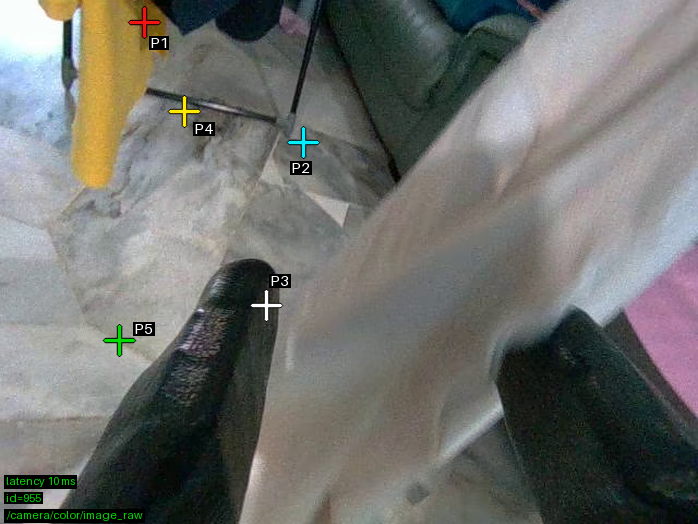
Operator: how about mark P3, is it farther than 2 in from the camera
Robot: Yes
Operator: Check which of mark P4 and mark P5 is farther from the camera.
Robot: That's mark P4.
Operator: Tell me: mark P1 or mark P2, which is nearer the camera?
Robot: Pretty sure it's mark P1.
